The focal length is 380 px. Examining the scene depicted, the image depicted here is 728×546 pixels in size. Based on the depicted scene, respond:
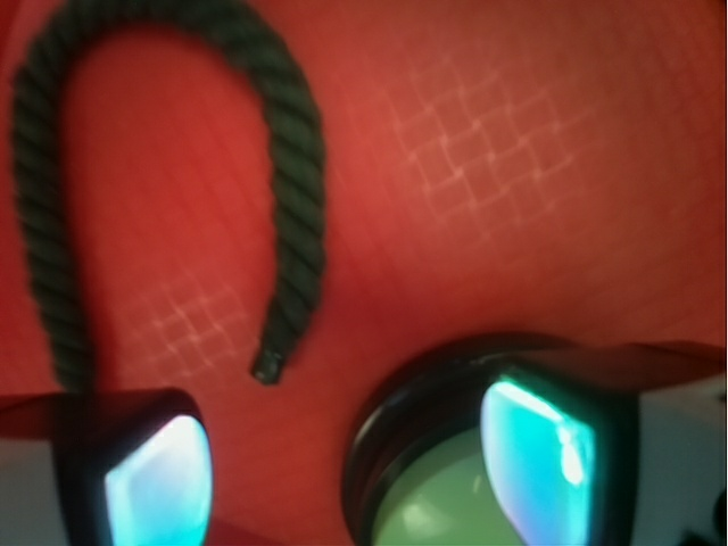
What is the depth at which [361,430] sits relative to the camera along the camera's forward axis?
93 millimetres

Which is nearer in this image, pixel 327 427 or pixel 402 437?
pixel 402 437

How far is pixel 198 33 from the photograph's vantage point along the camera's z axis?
0.081 metres

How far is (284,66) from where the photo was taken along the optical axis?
0.256 feet

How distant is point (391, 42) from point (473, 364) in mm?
75

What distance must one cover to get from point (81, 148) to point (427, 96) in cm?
8.9

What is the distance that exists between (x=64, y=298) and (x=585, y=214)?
133 millimetres

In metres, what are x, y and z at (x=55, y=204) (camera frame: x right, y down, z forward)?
(-0.075, -0.019, 0.092)

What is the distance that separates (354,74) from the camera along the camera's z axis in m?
0.085

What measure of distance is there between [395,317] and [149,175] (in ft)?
0.237

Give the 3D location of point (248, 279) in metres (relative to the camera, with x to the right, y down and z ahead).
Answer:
(-0.025, 0.000, 0.097)

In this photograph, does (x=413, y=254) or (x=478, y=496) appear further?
(x=413, y=254)

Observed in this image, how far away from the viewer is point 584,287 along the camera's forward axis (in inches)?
3.51

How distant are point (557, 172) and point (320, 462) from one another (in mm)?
98

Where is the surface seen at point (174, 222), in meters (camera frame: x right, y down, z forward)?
(-0.044, -0.014, 0.096)

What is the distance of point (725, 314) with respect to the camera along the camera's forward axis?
87mm

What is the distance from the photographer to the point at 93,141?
0.094m

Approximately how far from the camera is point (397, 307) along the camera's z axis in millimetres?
94

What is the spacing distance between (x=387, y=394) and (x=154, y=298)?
6.7cm

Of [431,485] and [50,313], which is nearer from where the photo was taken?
[431,485]

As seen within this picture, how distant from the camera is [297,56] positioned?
0.278 feet
